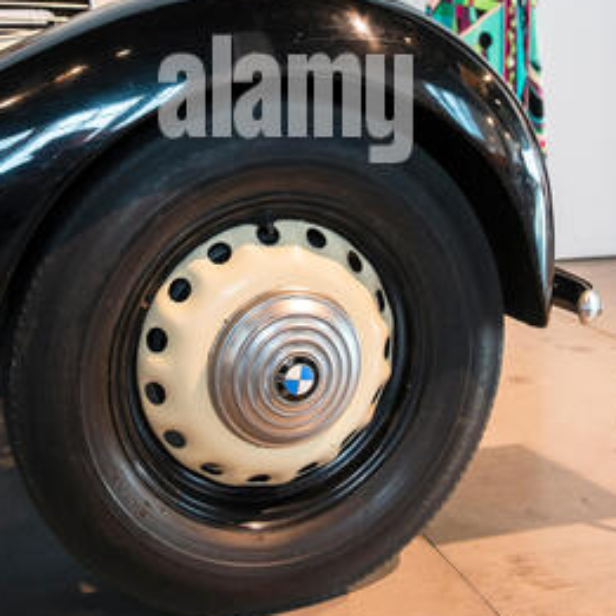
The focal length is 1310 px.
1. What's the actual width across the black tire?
0.71 m
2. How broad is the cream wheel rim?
0.37 m
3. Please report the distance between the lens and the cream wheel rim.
1.95 m
